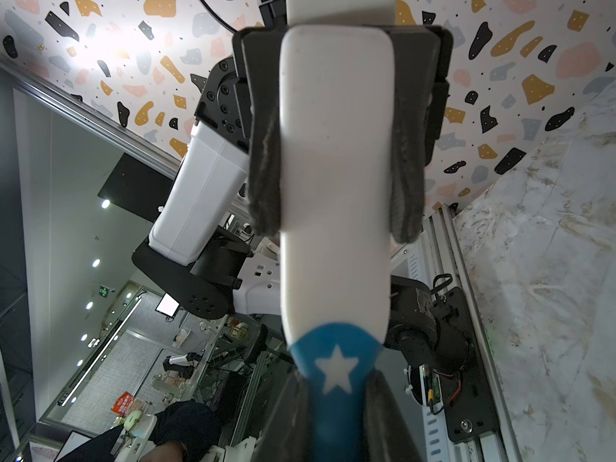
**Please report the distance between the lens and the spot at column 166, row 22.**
0.54 meters.

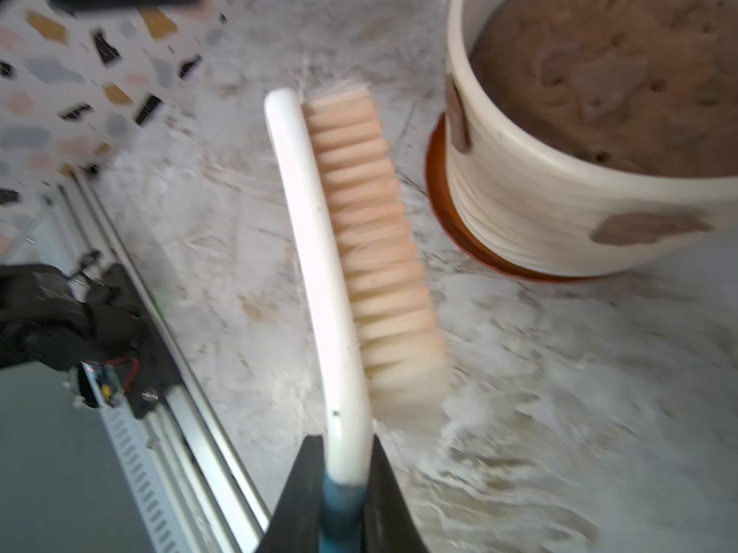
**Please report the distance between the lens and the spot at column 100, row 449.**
0.36 meters.

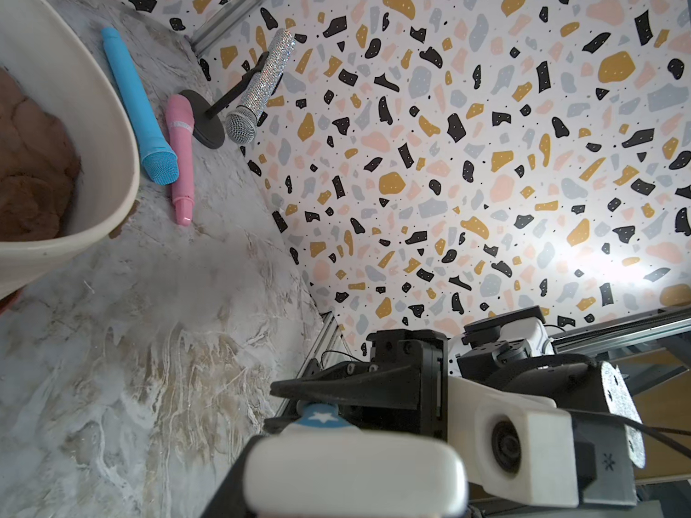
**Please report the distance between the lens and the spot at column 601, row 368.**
0.19 meters.

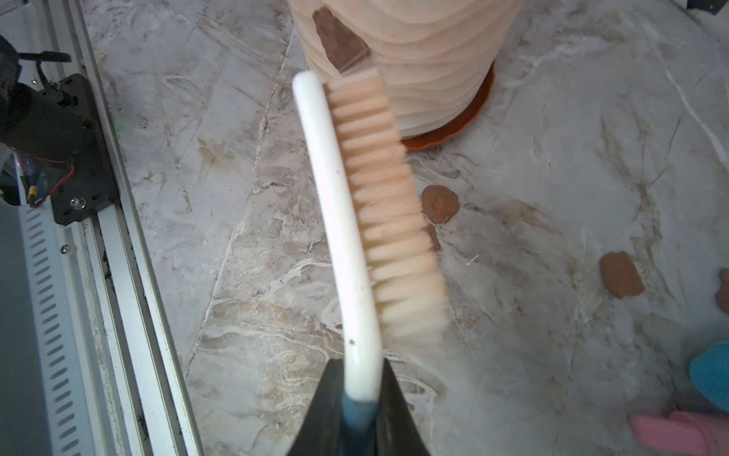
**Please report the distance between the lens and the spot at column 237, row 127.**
0.32 meters.

